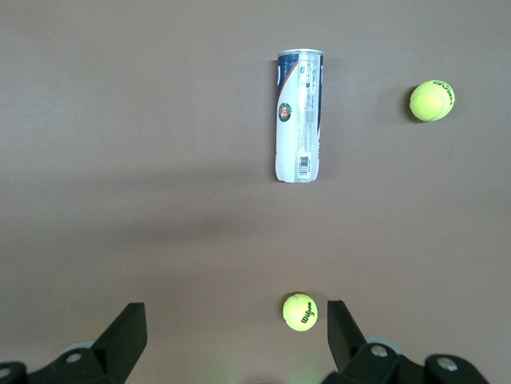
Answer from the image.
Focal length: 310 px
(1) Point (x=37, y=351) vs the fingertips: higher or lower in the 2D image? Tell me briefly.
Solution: In the 2D image, point (x=37, y=351) appears lower than the fingertips.
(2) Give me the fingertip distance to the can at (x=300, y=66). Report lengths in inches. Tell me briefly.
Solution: Distance from the fingertips to the can: 16.3 inches.
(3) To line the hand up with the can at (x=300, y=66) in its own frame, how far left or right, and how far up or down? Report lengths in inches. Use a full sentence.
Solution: Shift 3.2 inches right and 8.6 inches up.
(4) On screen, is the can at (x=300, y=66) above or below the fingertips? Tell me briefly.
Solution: In the image, the can at (x=300, y=66) is above the fingertips.
